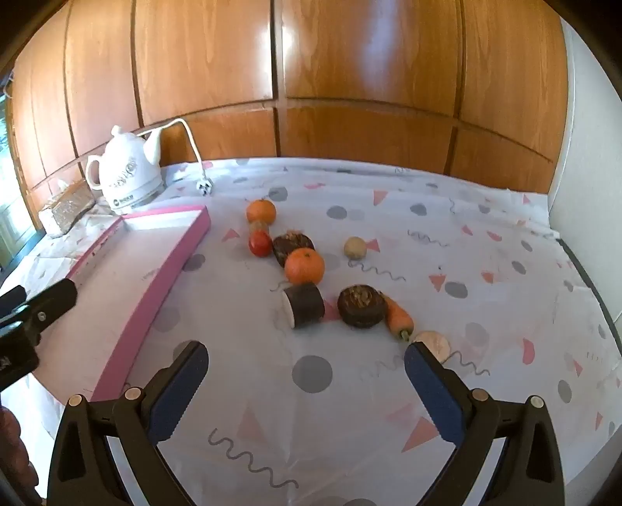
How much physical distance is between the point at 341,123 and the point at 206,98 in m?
0.305

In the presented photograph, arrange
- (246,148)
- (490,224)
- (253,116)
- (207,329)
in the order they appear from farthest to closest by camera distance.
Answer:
(246,148) → (253,116) → (490,224) → (207,329)

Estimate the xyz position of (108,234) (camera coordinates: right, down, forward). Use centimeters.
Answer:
(-32.1, -6.1, 29.0)

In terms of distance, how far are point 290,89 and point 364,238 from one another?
348 mm

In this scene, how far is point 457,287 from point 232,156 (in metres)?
0.514

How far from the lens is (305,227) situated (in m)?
0.319

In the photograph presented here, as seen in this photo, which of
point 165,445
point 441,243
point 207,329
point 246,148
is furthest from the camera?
point 246,148

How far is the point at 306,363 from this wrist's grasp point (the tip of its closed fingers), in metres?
0.056

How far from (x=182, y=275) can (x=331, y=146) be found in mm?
394

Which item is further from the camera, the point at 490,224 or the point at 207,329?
the point at 490,224

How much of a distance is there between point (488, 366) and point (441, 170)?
450 millimetres

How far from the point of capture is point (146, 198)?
41.7cm

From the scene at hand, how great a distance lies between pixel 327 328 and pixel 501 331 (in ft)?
0.615

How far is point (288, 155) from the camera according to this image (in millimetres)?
482

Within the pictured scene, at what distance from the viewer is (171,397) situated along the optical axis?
0.220 ft

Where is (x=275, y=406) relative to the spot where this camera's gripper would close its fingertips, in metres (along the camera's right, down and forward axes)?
(-0.021, 0.057, 0.017)

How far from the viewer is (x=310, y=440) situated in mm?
128

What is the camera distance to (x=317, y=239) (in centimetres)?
29.9

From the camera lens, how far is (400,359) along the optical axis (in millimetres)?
173

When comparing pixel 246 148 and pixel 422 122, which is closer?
pixel 422 122

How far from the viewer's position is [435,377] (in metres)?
0.073

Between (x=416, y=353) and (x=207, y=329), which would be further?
(x=207, y=329)

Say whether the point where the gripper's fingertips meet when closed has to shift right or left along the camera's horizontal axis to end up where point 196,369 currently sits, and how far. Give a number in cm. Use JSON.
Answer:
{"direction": "left", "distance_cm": 4.8}

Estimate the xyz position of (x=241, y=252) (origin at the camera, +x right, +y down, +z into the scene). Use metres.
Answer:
(-0.075, -0.022, 0.275)

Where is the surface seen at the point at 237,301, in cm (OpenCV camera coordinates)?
(-6.4, 2.8, 22.0)

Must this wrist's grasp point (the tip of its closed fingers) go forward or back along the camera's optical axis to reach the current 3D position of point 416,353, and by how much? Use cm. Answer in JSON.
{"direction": "back", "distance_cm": 3.7}

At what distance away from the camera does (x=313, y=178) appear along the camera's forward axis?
428 mm
